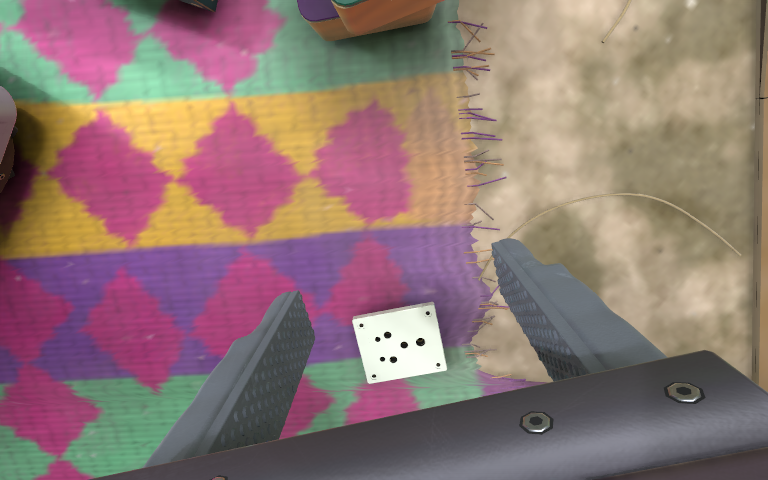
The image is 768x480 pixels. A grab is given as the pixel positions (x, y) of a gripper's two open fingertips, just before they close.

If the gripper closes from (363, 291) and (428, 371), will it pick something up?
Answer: Yes

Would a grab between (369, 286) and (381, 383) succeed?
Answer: Yes

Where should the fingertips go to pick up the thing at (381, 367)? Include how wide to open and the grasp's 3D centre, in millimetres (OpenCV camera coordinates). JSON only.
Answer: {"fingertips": [[348, 341], [452, 322]], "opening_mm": 84, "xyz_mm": [13, 73, 346]}

